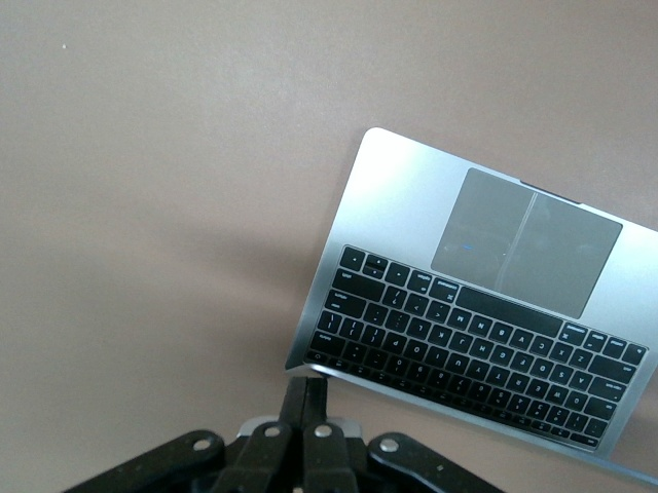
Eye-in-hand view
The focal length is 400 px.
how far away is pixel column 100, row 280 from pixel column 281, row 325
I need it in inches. 6.0 inches
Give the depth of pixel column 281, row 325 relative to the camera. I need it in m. 0.331 metres
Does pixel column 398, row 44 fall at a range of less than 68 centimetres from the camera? Yes
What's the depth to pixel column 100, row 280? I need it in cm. 32.2 centimetres
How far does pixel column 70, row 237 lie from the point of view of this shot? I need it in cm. 31.5 centimetres
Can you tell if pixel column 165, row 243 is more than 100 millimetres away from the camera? Yes
